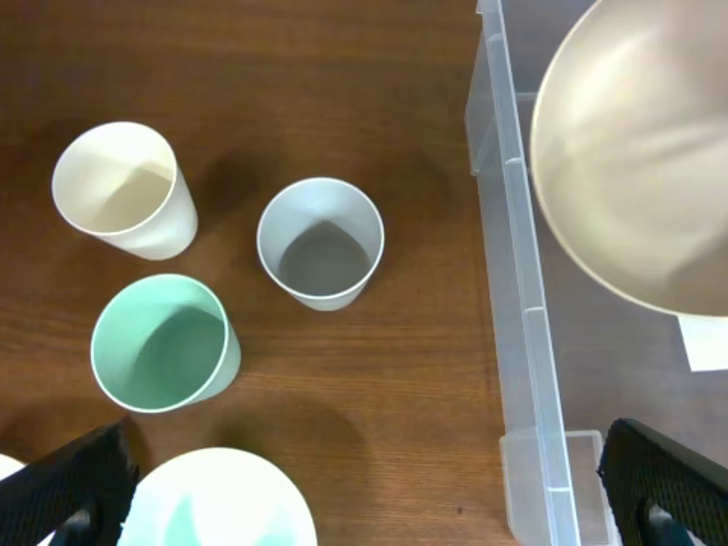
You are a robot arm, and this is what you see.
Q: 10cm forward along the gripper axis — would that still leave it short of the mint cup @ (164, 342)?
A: Yep
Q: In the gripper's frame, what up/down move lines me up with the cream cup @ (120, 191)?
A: Go 3cm down.
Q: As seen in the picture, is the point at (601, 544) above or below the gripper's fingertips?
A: The point at (601, 544) appears below the gripper's fingertips in the picture.
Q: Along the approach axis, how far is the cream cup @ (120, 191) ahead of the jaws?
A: The cream cup @ (120, 191): 27cm.
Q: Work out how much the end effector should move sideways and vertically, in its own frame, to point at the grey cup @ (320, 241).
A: The gripper should go 4cm left and 7cm down.
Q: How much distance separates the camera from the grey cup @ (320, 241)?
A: Roughly 38cm.
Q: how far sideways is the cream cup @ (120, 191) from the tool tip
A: 18cm left.
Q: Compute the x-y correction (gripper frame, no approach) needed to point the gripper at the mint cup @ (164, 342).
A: Move the gripper 15cm left and 12cm down.
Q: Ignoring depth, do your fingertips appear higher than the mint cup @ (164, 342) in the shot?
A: Nope.
